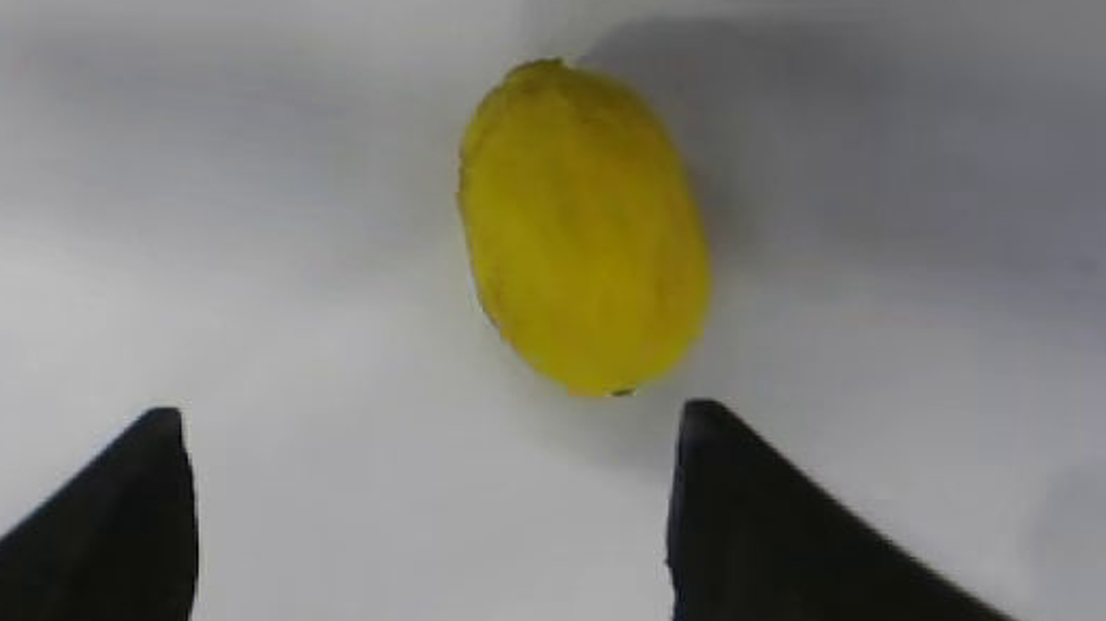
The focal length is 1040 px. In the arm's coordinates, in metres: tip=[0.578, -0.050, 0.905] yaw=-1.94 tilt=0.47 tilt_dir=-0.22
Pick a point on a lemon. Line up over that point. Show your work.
Lemon: at (590, 263)
Going straight down, the gripper lands at: (457, 383)
Error right in the image ≈ 0.027 m
Error up in the image ≈ 0.028 m
Image right, in the arm's axes = (cos(yaw), sin(yaw)) = (cos(-1.94), sin(-1.94)) = (-0.361, -0.933)
Image up, in the arm's axes = (-sin(yaw), cos(yaw)) = (0.933, -0.361)
Move = error right × image right + error up × image up = 0.027 × (-0.361, -0.933) + 0.028 × (0.933, -0.361) = (0.016, -0.035) m
New position = tip + move = (0.578, -0.050) + (0.016, -0.035) = (0.594, -0.085) m
Distance to move = √(0.016² + (-0.035)²) = 0.038 m
Lined up already (within 0.02 m)? 0.038 ≥ 0.02, so no
